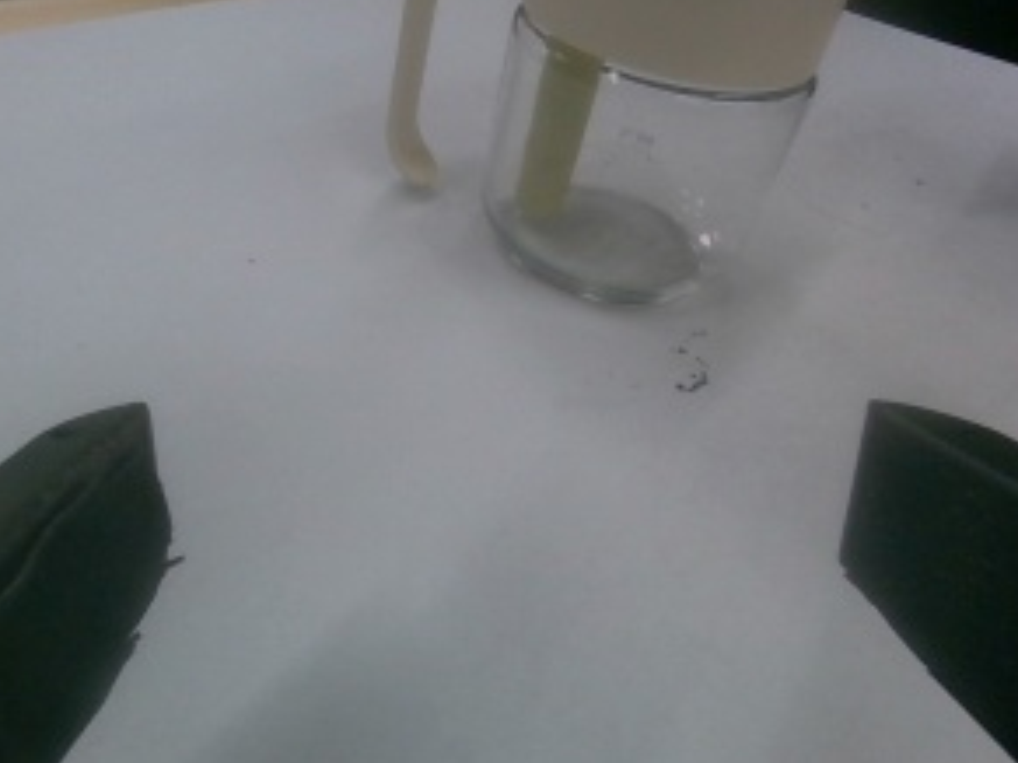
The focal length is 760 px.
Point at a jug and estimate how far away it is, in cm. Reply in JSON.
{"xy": [659, 68], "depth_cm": 18.8}
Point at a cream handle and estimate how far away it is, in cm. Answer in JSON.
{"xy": [414, 159], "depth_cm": 25.3}
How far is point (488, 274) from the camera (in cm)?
23.6
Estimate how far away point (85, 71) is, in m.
0.301
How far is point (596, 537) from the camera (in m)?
0.170
